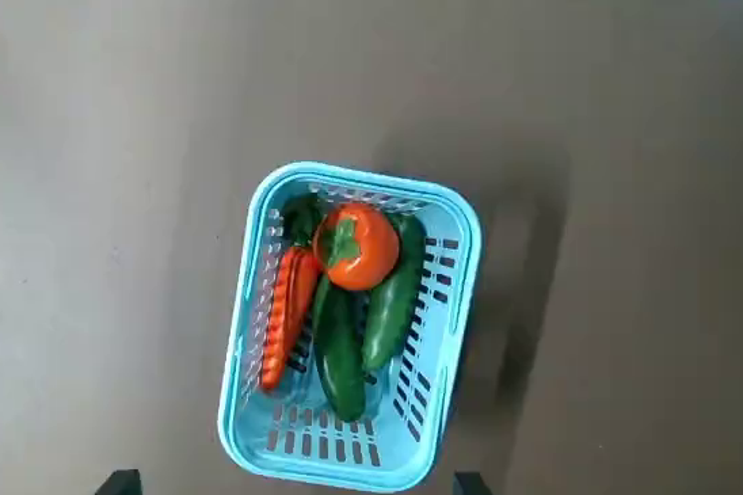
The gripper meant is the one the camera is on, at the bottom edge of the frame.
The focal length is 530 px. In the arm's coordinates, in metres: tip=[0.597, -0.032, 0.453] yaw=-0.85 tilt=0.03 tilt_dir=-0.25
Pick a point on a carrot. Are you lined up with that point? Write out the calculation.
Carrot: pixel (298, 266)
Spot straight below the gripper: (313, 305)
Error right in the picture ≈ -0.016 m
Error up in the picture ≈ 0.043 m
Picture right, in the arm's axes = (cos(yaw), sin(yaw)) = (cos(-0.85), sin(-0.85)) = (0.660, -0.751)
Picture up, in the arm's axes = (-sin(yaw), cos(yaw)) = (0.751, 0.660)
Move = error right × picture right + error up × picture up = -0.016 × (0.660, -0.751) + 0.043 × (0.751, 0.660) = (0.022, 0.040) m
Goal = tip + move = (0.597, -0.032) + (0.022, 0.040) = (0.619, 0.008) m
Length of the move = √(0.022² + 0.040²) = 0.046 m
Lined up (within 0.02 m)? 0.046 ≥ 0.02, so no
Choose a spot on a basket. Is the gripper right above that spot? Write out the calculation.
Basket: pixel (284, 433)
Spot straight below the gripper: (313, 305)
Error right in the picture ≈ -0.031 m
Error up in the picture ≈ -0.123 m
Picture right, in the arm's axes = (cos(yaw), sin(yaw)) = (cos(-0.85), sin(-0.85)) = (0.660, -0.751)
Picture up, in the arm's axes = (-sin(yaw), cos(yaw)) = (0.751, 0.660)
Move = error right × picture right + error up × picture up = -0.031 × (0.660, -0.751) + (-0.123) × (0.751, 0.660) = (-0.113, -0.058) m
Goal = tip + move = (0.597, -0.032) + (-0.113, -0.058) = (0.484, -0.090) m
Length of the move = √((-0.113)² + (-0.058)²) = 0.127 m
Lined up (within 0.02 m)? 0.127 ≥ 0.02, so no
